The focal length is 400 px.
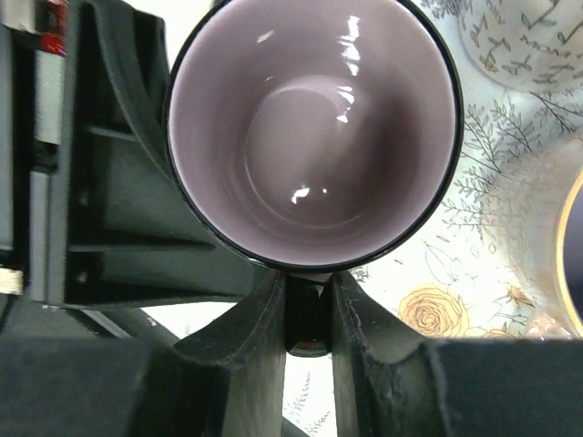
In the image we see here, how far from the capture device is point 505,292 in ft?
0.699

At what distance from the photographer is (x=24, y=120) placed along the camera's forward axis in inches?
4.54

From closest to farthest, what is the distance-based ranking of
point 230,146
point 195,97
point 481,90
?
point 195,97, point 230,146, point 481,90

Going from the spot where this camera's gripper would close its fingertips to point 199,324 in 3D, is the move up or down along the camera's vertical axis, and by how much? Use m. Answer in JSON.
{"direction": "down", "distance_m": 0.052}

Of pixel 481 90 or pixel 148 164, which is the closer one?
pixel 148 164

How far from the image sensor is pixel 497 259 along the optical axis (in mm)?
213

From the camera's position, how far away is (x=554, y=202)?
11.0cm

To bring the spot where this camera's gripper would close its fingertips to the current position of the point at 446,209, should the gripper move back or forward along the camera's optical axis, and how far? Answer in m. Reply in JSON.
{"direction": "forward", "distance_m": 0.071}

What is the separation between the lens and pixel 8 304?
0.310m

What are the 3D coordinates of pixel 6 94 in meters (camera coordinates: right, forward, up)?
(-0.077, 0.110, 0.034)

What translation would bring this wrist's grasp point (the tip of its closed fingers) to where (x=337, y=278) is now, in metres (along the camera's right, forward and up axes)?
(0.008, -0.027, 0.001)

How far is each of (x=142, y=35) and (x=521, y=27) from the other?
0.476ft

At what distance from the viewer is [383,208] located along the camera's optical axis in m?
0.141

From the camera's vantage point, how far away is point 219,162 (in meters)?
0.140

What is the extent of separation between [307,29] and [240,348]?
105 millimetres

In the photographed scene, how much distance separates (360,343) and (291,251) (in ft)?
0.187

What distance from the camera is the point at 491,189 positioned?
0.212 meters

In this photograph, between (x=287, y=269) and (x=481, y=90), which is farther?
(x=481, y=90)

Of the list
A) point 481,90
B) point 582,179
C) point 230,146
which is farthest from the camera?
point 481,90

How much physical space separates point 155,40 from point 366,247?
0.117 metres

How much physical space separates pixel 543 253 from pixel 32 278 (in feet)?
0.525

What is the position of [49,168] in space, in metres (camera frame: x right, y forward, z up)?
(-0.071, 0.118, 0.014)

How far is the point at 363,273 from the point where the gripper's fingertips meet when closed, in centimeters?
9.5

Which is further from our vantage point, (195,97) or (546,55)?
(546,55)

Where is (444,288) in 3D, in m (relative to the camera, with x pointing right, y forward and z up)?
(0.088, 0.222, -0.040)

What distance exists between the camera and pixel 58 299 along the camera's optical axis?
0.135 meters
